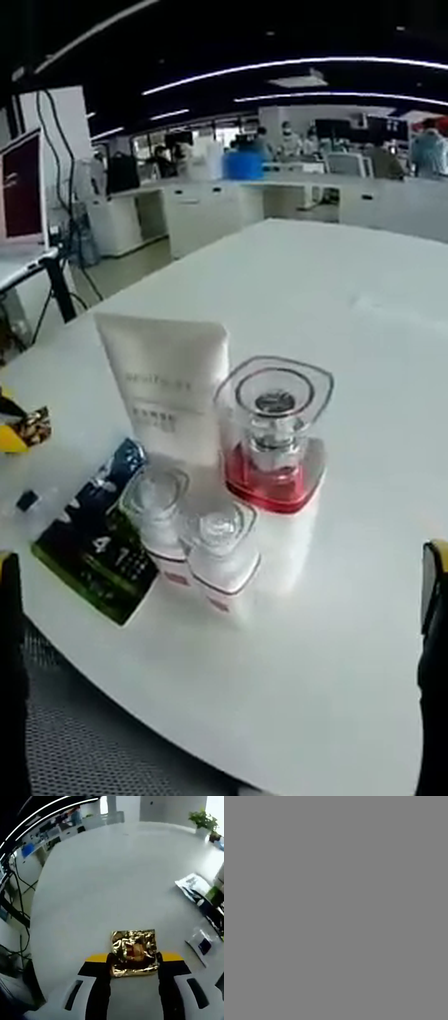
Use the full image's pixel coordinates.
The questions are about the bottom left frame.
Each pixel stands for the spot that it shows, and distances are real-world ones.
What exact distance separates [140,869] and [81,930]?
17.8cm

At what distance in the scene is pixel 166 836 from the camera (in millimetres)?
373

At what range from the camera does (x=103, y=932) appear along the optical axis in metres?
0.142

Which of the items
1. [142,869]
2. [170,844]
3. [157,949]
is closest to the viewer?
[157,949]

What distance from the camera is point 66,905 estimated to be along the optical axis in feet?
0.616

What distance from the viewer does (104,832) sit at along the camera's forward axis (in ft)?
1.635

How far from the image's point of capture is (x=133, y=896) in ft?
0.555

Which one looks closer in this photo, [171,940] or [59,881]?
[171,940]

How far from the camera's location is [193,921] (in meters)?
0.120

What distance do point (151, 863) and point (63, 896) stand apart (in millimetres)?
224

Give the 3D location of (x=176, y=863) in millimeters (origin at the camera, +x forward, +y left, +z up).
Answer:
(209, -169, 125)

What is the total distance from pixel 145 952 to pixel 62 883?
0.801 ft

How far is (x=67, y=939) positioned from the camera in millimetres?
147

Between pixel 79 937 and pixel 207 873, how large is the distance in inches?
14.42

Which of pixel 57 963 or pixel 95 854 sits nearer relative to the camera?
pixel 57 963

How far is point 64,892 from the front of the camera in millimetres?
212

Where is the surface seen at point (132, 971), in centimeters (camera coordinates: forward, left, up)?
(10.2, -2.2, -7.8)
